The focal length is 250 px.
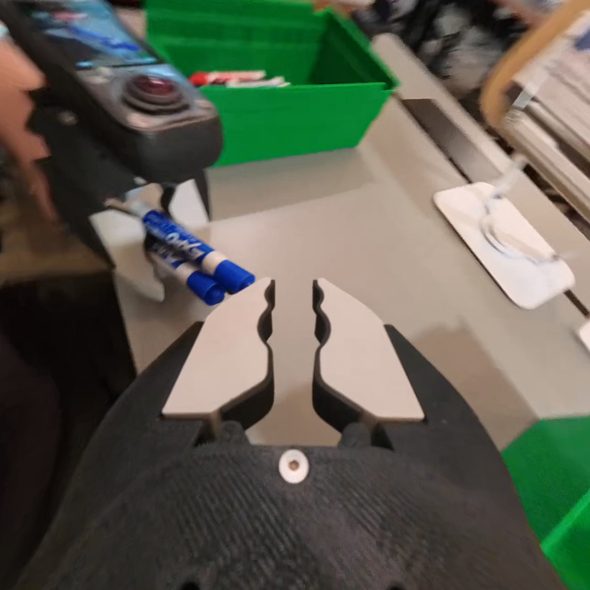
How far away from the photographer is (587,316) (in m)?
0.382

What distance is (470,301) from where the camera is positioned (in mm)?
342

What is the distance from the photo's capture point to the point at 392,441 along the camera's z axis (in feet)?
0.194

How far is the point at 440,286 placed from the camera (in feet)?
1.123

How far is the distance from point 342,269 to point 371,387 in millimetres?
258

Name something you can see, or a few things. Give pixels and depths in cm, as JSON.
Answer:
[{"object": "blue markers", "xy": [198, 255], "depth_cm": 17.3}, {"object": "green bin", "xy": [287, 127], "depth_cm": 33.1}, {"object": "grey table", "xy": [351, 255], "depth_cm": 33.2}]

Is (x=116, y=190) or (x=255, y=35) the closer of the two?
(x=116, y=190)

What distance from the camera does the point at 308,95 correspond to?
299mm

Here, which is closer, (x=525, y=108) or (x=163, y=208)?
(x=163, y=208)

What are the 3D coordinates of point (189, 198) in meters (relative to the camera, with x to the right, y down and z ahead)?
(-0.085, -0.077, 0.200)

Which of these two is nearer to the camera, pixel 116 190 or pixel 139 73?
pixel 139 73

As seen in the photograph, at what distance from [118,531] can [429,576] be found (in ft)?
0.166

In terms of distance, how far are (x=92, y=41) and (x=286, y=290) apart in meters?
0.224

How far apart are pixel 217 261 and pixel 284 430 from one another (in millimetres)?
164

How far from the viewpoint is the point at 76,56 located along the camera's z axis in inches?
3.80

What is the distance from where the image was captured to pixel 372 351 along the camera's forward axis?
0.275 ft

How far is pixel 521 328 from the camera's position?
0.342 meters

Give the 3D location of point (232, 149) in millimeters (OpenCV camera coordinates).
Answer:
(-83, -192, 328)
